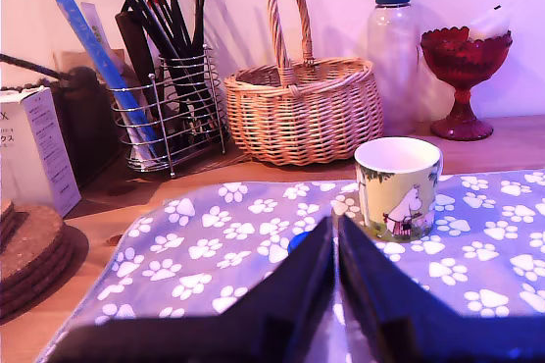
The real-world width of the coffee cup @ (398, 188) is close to 7.0 cm.
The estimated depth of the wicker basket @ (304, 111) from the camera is 55.1 cm.
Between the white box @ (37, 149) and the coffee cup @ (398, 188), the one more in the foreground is the coffee cup.
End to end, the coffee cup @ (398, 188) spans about 10.3 cm.
